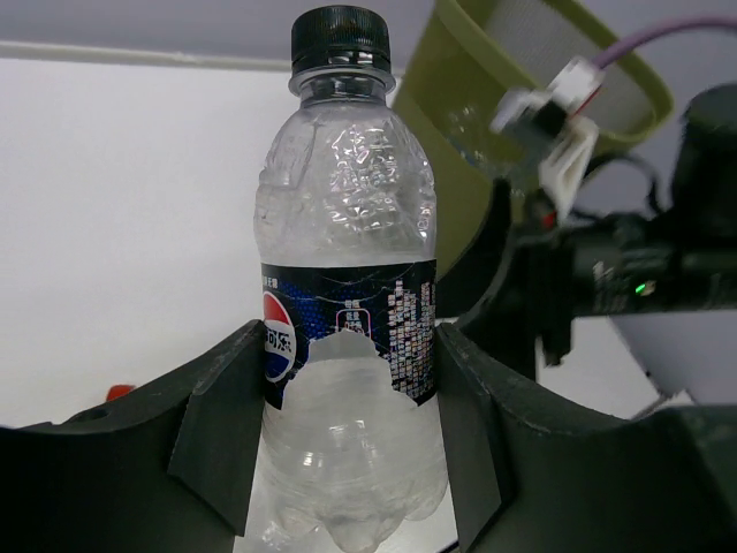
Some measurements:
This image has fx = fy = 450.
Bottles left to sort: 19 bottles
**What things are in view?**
Plastic bottle, gripper fingers, olive bin, black robot arm, white table, small red object

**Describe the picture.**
Two black gripper fingers hold a clear plastic bottle with a black cap above a white surface, with an olive bin and a blurry black robot arm behind it.

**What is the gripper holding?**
A clear plastic bottle

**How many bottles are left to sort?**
There are 19 bottles left to sort.

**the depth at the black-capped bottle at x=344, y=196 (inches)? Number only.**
4.6

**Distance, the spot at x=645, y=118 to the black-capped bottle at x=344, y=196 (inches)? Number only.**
19.7

